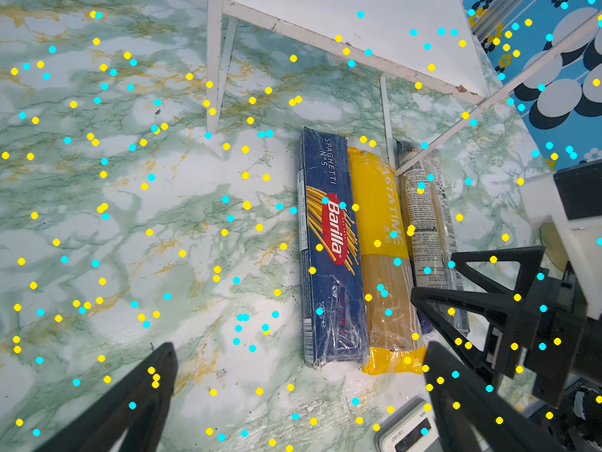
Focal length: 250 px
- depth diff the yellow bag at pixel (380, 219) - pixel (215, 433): 91 mm
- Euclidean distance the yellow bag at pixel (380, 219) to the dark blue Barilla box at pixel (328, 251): 96 mm
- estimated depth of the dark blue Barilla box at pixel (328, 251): 283 mm
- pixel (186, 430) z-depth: 237 mm
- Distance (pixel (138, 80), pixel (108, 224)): 183 mm
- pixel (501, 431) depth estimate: 63 mm
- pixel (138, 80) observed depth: 314 mm
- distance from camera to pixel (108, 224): 261 mm
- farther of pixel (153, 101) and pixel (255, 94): Pixel (255, 94)
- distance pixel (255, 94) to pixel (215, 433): 384 mm
